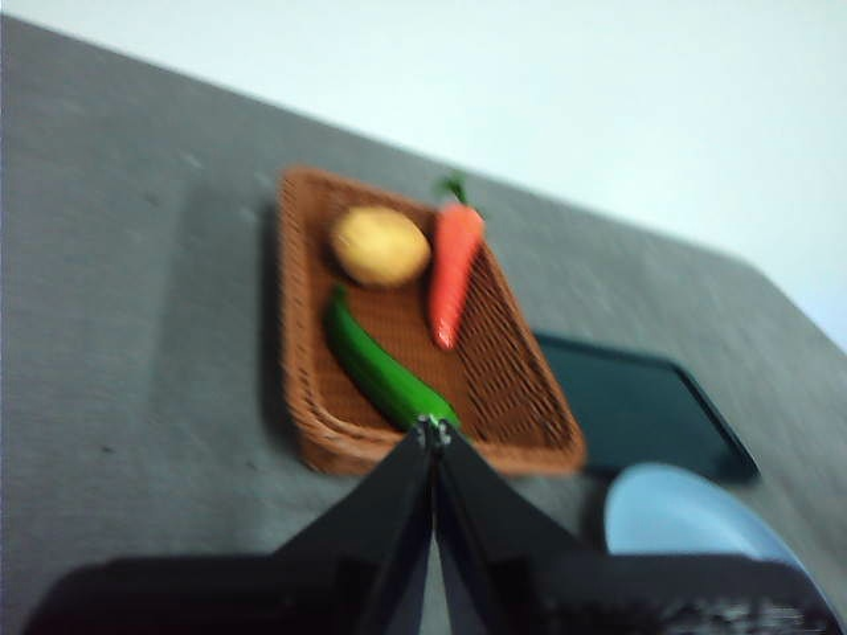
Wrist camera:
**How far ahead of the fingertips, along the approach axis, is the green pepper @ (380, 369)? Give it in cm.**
23.9 centimeters

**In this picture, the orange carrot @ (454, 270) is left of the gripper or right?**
Right

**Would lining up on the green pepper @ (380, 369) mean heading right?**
No

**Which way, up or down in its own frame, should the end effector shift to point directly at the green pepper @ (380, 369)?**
Down

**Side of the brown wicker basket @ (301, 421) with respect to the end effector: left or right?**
Left

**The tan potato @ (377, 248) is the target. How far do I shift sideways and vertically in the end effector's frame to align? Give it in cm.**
Left 4.3 centimeters, then down 3.9 centimeters

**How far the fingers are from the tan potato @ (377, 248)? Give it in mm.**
341 millimeters

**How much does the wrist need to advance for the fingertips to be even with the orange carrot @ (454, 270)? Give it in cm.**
37.1 centimeters

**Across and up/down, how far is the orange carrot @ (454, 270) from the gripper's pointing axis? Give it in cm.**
Right 1.8 centimeters, then down 6.7 centimeters

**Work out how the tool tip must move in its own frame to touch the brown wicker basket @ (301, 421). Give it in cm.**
Left 6.6 centimeters, then down 8.1 centimeters, then forward 14.7 centimeters

